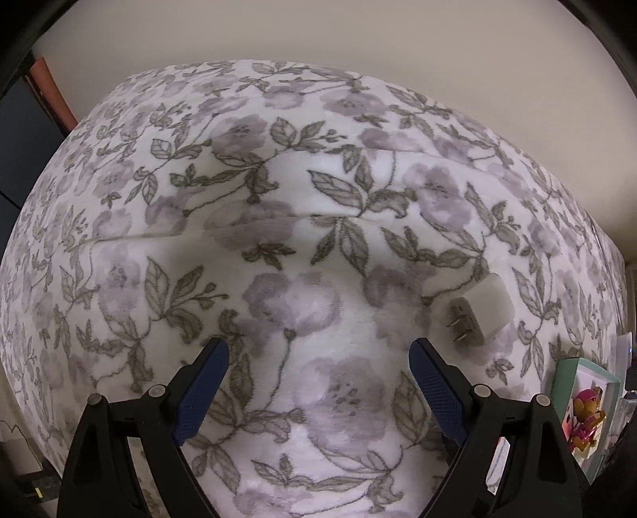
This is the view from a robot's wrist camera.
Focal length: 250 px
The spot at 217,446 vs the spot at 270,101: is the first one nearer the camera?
yes

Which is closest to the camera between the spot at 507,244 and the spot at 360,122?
the spot at 507,244

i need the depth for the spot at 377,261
17.5 cm

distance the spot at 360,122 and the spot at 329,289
18.3 cm

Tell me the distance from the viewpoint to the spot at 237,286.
16.8 cm

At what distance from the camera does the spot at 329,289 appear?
16.9 cm

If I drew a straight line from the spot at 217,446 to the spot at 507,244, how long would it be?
30.1 cm

